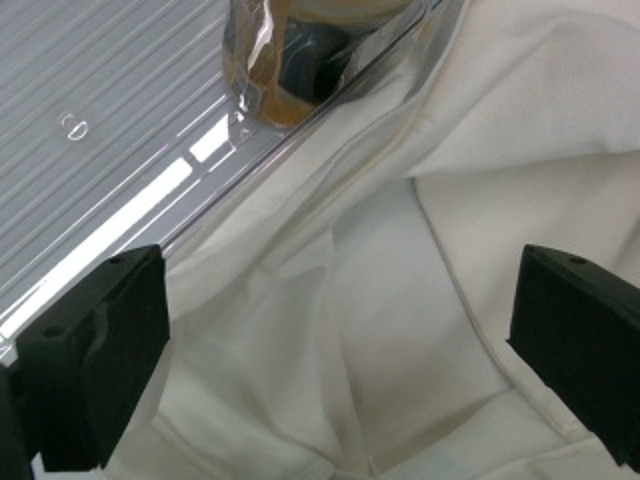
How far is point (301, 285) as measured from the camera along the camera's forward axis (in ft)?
0.53

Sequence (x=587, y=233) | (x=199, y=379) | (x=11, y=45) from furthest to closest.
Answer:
(x=587, y=233) > (x=11, y=45) > (x=199, y=379)

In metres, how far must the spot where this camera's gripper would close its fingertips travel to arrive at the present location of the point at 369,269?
0.12

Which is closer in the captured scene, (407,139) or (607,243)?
(407,139)

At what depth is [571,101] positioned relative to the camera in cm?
16.6

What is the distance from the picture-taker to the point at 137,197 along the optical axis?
20.5cm

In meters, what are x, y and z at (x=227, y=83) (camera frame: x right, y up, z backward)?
(-0.046, 0.077, -0.211)

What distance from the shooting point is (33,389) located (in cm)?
6.1

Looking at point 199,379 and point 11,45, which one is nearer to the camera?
point 199,379

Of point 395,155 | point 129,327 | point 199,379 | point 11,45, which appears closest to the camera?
point 129,327

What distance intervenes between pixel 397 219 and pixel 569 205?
100mm

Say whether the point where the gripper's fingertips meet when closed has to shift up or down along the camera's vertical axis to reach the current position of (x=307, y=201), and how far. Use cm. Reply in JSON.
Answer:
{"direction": "up", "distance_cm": 1.9}

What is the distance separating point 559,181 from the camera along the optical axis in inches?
9.78

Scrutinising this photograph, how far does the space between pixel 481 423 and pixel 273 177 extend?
0.15m

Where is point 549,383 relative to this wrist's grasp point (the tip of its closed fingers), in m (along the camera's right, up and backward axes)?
(0.042, -0.021, 0.026)

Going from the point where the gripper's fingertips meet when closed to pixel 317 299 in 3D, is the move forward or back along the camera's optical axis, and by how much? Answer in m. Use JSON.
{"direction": "forward", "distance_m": 0.046}

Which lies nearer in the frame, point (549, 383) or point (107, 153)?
point (549, 383)

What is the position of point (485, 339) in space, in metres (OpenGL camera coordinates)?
(0.088, -0.053, -0.238)

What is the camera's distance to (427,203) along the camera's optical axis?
232mm

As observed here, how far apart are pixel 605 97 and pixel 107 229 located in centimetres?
21.7

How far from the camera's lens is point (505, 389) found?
9.25 inches

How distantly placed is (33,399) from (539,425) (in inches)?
8.13

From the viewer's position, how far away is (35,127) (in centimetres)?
19.5

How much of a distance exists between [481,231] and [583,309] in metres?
0.17

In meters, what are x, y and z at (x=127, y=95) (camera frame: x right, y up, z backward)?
(-0.093, 0.070, -0.203)

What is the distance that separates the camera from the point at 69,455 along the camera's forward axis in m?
0.06

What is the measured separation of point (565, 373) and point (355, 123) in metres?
0.10
